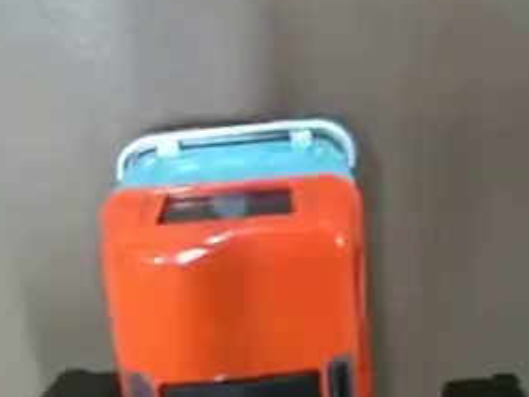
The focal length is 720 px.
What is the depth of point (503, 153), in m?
0.172
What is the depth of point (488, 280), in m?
0.181
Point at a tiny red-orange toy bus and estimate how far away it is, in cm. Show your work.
Location: (231, 226)
Opposite edges: (121, 372), (370, 357)
Size in the image = √((370 − 121)² + (372 − 357)²) = 249 px
Physical size ≈ 4.5 cm
Distance from the camera = focal length × physical size / size in the image = 720 × 4.5 / 249 = 13.0 cm
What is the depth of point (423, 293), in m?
0.180
